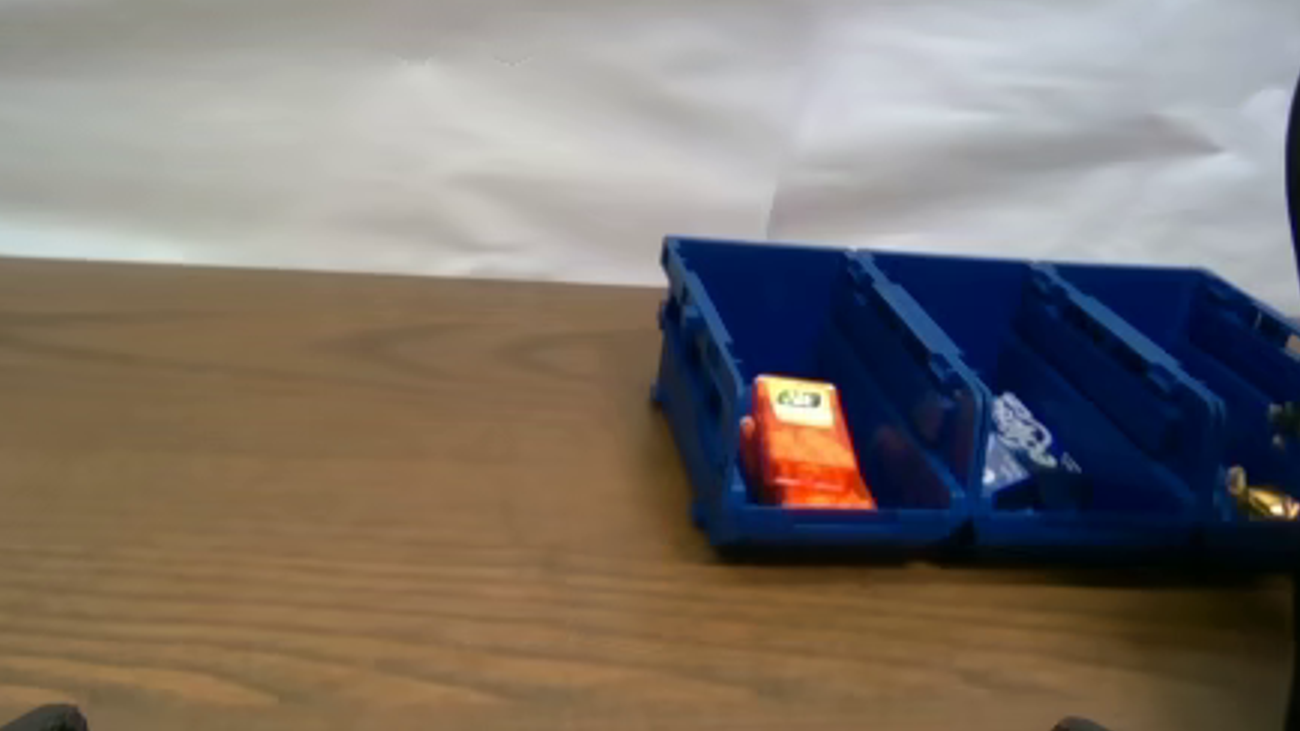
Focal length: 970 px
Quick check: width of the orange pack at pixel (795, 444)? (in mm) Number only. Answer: 43
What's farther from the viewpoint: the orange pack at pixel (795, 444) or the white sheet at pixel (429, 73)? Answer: white sheet
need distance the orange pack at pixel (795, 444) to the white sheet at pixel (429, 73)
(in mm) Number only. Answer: 310
